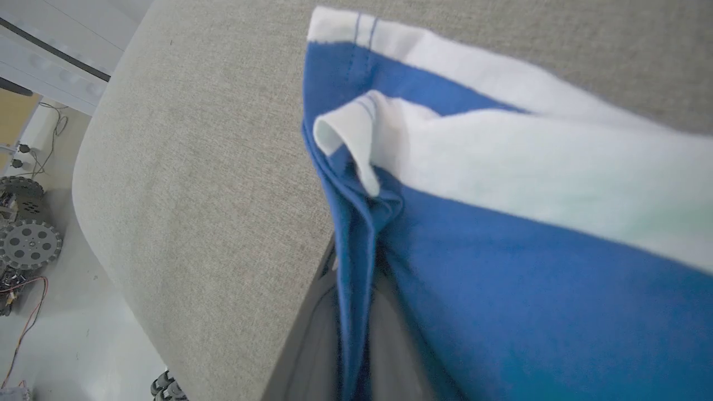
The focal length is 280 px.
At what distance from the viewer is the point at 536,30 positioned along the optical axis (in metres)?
0.094

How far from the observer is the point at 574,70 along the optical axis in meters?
0.084

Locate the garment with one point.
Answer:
[501,267]

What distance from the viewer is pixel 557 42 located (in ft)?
0.295

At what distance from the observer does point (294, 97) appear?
0.147 m

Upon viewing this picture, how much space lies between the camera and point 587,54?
0.084 metres

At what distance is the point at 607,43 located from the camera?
0.081m

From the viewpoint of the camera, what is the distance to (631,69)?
7.6cm
